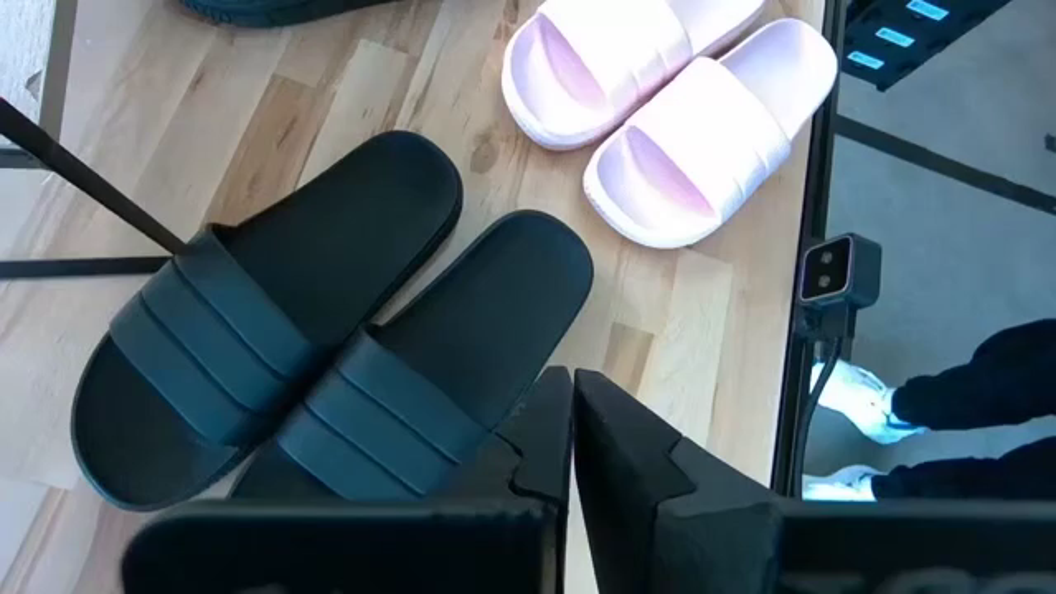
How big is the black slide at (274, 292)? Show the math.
Real size ≈ 25.7 cm
Edge pixels: (88, 479), (427, 141)
Size in the image = √((427 − 88)² + (479 − 141)²) = 479 px
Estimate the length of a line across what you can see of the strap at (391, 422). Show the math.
Real size ≈ 7.1 cm
Edge pixels: (336, 491), (426, 379)
Size in the image = √((426 − 336)² + (491 − 379)²) = 144 px
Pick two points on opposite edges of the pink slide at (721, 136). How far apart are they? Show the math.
Real size ≈ 9.3 cm
Edge pixels: (671, 82), (763, 181)
Size in the image = √((763 − 671)² + (181 − 82)²) = 135 px
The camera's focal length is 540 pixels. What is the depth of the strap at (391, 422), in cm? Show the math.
Distance = focal length × real size ÷ size in the image = 540 × 7.1 ÷ 144 = 26.6 cm
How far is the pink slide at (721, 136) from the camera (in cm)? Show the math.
Distance = focal length × real size ÷ size in the image = 540 × 9.3 ÷ 135 = 37.2 cm
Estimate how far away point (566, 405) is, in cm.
8.7
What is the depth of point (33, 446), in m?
0.287
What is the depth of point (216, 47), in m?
0.360
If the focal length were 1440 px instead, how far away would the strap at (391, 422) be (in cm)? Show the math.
Distance = focal length × real size ÷ size in the image = 1440 × 7.1 ÷ 144 = 71.0 cm
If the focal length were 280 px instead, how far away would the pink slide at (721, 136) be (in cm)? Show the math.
Distance = focal length × real size ÷ size in the image = 280 × 9.3 ÷ 135 = 19.3 cm
